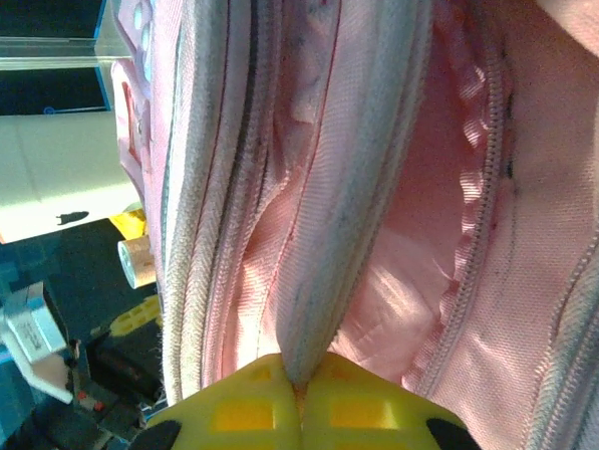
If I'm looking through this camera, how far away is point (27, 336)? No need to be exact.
Roughly 249 mm
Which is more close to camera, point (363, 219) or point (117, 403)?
Point (363, 219)
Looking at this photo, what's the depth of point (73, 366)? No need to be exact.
Roughly 267 mm
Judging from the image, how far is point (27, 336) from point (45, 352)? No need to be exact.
Roughly 15 mm
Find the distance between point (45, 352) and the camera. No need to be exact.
Roughly 254 mm
